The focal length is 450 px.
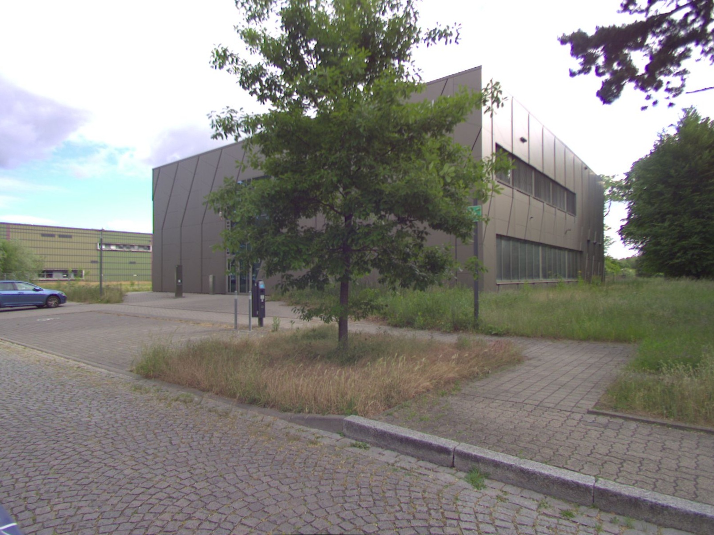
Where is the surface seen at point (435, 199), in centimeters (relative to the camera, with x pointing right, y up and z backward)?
(103, 88, -597)

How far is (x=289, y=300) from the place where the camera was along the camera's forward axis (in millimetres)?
22764

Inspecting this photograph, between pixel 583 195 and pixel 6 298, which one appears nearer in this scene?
pixel 6 298

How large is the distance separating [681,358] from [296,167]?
6040 millimetres

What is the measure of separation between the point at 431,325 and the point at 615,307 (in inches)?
261

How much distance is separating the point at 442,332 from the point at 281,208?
5.95 metres

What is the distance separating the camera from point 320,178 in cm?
644

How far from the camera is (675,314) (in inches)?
509

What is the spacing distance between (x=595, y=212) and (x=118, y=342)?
3985cm

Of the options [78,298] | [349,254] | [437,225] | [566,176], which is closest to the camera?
[437,225]

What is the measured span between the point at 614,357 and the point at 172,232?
31.8 meters

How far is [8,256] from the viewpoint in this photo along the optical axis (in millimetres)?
57562

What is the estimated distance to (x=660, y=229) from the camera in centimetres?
4100

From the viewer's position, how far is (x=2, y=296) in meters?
19.9

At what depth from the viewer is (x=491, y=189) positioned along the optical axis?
5.48 m

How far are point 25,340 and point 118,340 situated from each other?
2.76 metres

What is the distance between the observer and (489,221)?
23.5 ft

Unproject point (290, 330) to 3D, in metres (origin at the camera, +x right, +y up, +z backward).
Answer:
(-1.67, -1.53, -11.12)

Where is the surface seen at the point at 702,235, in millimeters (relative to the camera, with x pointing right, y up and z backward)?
(29926, 2732, -41090)

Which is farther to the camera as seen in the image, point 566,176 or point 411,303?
point 566,176

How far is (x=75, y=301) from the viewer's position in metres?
26.5

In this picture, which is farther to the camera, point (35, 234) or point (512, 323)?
point (35, 234)

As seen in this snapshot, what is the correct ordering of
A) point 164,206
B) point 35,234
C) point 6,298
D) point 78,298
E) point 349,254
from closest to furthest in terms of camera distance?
point 349,254 → point 6,298 → point 78,298 → point 164,206 → point 35,234
